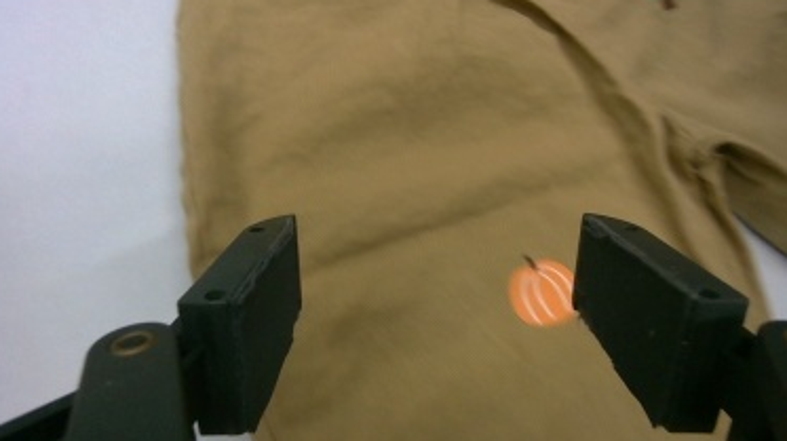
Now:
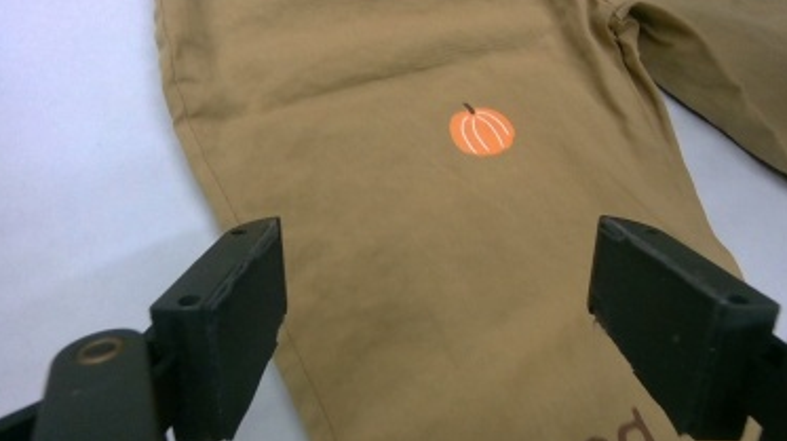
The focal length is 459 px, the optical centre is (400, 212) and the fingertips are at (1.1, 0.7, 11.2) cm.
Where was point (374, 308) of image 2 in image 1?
out of view
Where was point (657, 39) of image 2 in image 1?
[746, 176]
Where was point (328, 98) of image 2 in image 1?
[371, 255]
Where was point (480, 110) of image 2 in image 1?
[541, 264]
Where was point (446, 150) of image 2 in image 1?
[506, 319]
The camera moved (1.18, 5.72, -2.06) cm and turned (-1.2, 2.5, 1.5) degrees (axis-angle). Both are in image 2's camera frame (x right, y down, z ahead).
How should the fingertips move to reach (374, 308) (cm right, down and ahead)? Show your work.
Match in image 1: out of view, so can't triangulate
Depth by eye: about 14.5 cm
Right of the camera = (x - centre x) * depth / focal length = (374 - 400) * 14.5 / 459 = -0.8 cm
Down from the camera = (y - centre y) * depth / focal length = (308 - 212) * 14.5 / 459 = 3.0 cm
From the fingertips = (right, down, depth) - fingertips = (-0.8, 3.0, 14.5) - (1.1, 0.7, 11.2) = (-1.9, 2.3, 3.3) cm
If I closed now, would that point be between the fingertips? no
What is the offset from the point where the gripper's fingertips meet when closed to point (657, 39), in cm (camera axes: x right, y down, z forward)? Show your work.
Match in image 1: (746, 176)
Lens distortion: small
With the camera's turn undone = (746, 176) rotated by (1.2, -2.5, -1.5) degrees = (715, 159)
Shift in y = 159 - 39 = 120 px
Pixels from centre = 159 - 212 = -53 px
Depth = (focal length * move down - pixels from centre * move ahead) / shift = (459 * 5.72 - (-53) * (-2.06)) / 120 = (2625.48 - 109.18) / 120 = 2516.3 / 120 = 21.0 cm
Right of the camera: about 11.9 cm
Down from the camera: about -8.0 cm
From the fingertips = (right, down, depth) - fingertips = (11.9, -8.0, 21.0) - (1.1, 0.7, 11.2) = (10.8, -8.7, 9.8) cm
If I closed now, would that point be between the fingertips? no
